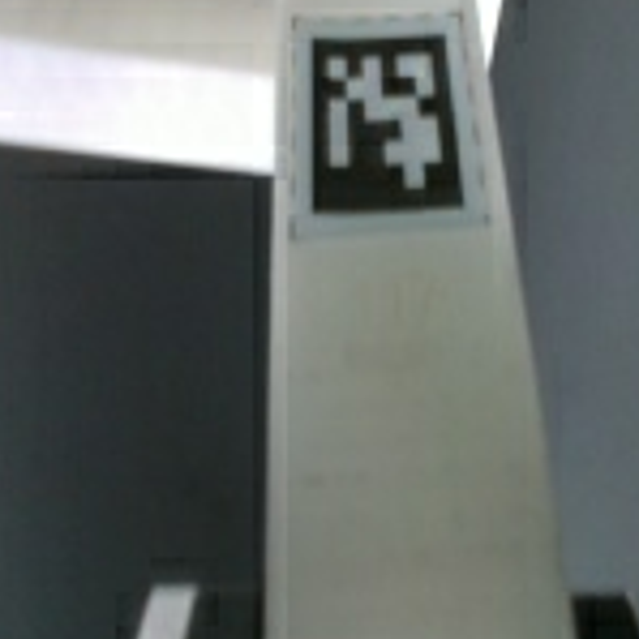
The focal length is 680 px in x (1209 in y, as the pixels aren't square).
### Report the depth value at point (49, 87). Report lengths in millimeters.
193 mm or so.

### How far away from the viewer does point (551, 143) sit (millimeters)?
That's 239 mm.

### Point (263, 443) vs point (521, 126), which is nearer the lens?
Should be point (521, 126).

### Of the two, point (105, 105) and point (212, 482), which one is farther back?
Point (212, 482) is deeper.

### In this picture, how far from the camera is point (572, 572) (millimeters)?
That's 346 mm.

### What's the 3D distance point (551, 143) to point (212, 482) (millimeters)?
That's roughly 169 mm.

